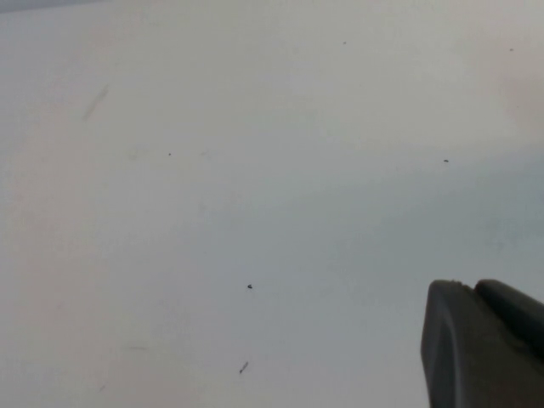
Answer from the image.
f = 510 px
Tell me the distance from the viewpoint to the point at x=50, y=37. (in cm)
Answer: 54.4 centimetres
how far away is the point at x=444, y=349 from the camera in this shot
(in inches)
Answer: 3.9 inches
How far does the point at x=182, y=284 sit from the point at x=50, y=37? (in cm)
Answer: 37.2 centimetres
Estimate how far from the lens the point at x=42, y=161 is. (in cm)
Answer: 40.5 centimetres
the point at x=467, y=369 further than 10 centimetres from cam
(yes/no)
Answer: no
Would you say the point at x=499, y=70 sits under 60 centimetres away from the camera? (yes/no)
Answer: yes
